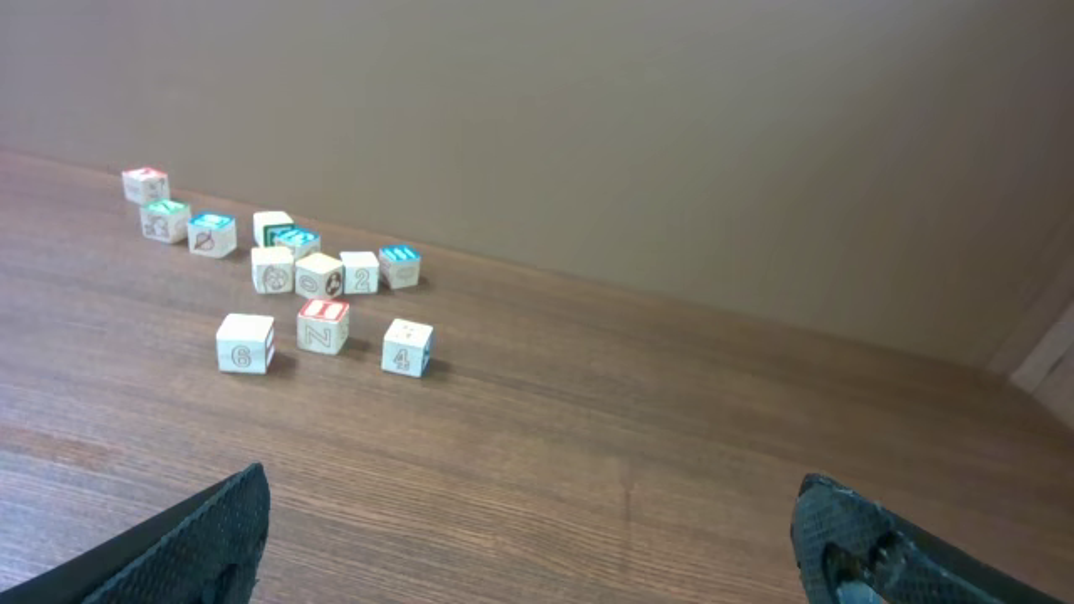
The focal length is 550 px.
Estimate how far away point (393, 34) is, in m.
0.54
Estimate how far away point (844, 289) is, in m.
0.61
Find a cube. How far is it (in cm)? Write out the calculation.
Location: (244, 334)
Edge pixels: (245, 314), (245, 371)
Span in the image = 371 - 314 = 57 px
Physical span ≈ 3.9 cm
Depth = focal length * physical span / span in the image = 550 * 3.9 / 57 = 37.6 cm
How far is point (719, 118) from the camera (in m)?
0.55
